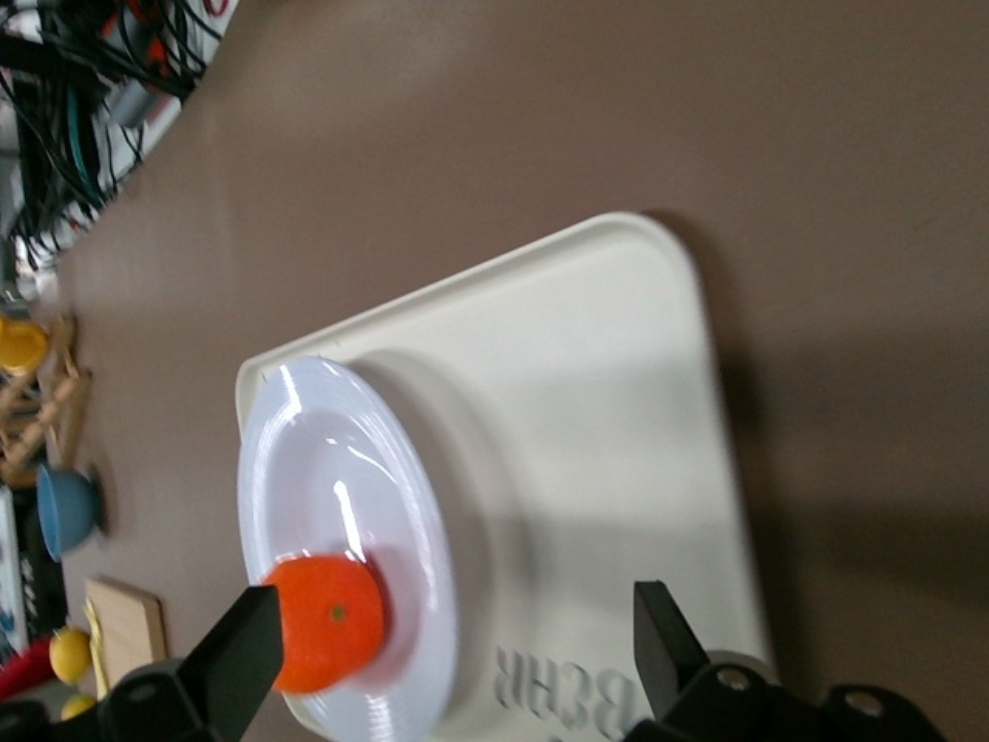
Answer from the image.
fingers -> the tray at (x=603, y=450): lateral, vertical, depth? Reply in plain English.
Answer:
2.2 inches right, 0.7 inches up and 3.3 inches forward in the gripper frame.
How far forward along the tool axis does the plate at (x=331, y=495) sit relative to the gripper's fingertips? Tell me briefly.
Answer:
Something like 8.0 inches.
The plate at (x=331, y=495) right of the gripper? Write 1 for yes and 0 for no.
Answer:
0
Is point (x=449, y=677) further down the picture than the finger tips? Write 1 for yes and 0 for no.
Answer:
1.
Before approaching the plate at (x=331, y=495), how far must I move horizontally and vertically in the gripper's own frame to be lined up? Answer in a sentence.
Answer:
The sideways and vertical offset from the gripper's axis to the plate at (x=331, y=495) is 3.6 inches left and 1.6 inches down.
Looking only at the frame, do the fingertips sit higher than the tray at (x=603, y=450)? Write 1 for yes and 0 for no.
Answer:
0.
